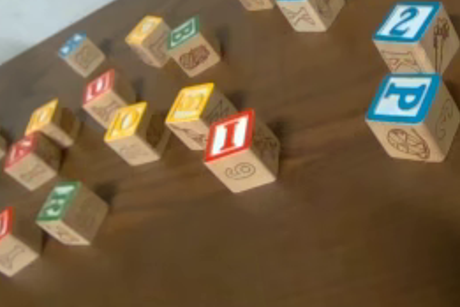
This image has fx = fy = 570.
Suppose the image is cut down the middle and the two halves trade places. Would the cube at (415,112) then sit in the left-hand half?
yes

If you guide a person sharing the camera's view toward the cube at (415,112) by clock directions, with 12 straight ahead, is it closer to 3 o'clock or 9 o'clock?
3 o'clock

